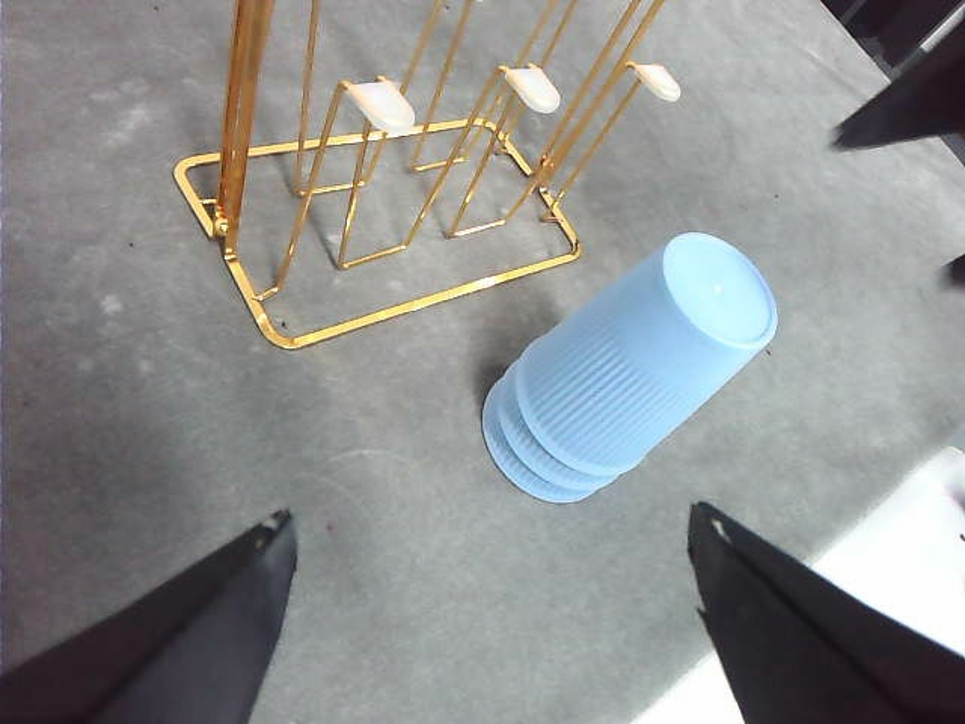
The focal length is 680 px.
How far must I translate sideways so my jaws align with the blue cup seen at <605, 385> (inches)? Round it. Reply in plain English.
Measured left/right from the fingertips, the blue cup seen at <605, 385> sits 2 inches right.

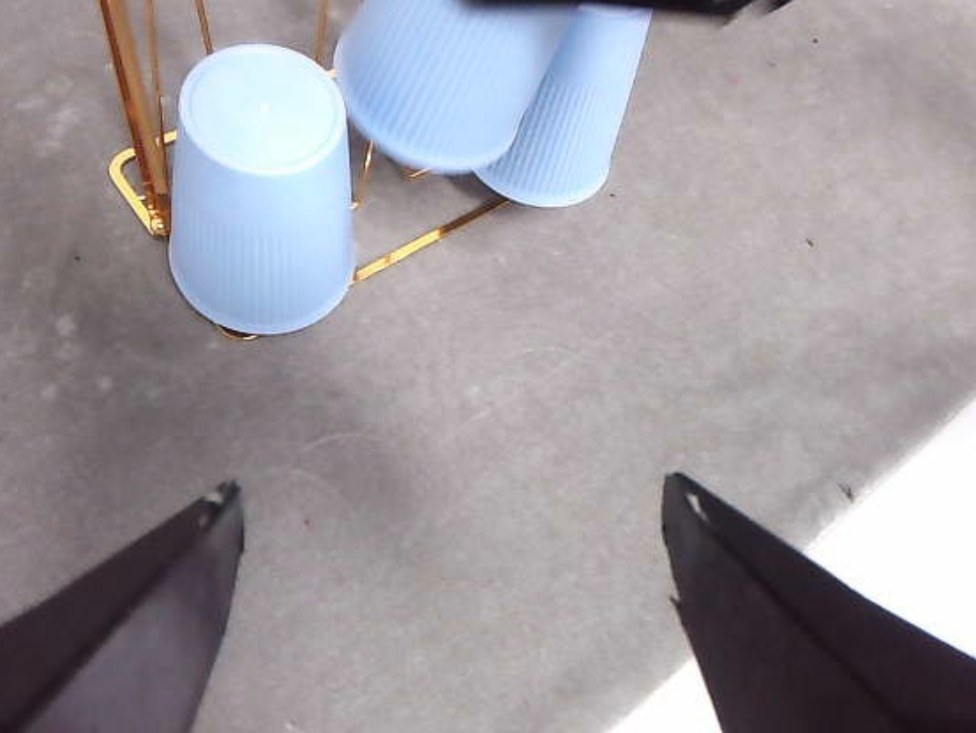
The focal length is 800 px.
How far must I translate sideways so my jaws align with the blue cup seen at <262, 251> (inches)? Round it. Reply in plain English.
Measured left/right from the fingertips, the blue cup seen at <262, 251> sits 3 inches left.

